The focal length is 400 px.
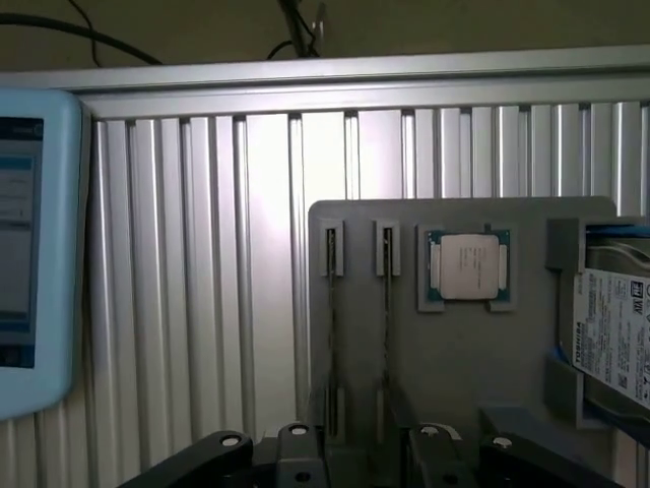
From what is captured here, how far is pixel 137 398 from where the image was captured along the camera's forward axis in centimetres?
29.7

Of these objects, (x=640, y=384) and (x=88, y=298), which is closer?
(x=640, y=384)

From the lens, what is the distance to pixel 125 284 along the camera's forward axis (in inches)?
11.58

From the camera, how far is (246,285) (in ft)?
0.96

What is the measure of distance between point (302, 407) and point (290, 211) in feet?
0.47

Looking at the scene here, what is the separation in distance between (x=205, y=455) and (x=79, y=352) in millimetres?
230

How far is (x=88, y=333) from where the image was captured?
0.30m

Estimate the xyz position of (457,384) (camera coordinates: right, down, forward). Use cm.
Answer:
(9.2, 9.4, 27.5)

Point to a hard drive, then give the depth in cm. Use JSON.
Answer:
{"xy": [614, 325], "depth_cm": 20.8}

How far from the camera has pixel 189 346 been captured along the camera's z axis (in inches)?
11.60

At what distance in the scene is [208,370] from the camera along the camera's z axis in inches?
11.58

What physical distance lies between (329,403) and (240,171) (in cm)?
17.2

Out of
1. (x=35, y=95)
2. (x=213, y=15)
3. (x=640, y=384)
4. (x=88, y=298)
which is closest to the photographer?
(x=640, y=384)

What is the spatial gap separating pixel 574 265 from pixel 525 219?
4.7 centimetres

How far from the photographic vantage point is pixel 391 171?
0.921 ft

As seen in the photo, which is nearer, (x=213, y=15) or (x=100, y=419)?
(x=100, y=419)

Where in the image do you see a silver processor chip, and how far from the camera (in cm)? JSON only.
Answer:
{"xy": [467, 264], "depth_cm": 25.8}

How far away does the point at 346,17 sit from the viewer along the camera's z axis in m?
1.12

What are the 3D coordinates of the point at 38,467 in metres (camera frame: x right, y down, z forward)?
(-0.218, 0.166, 0.302)
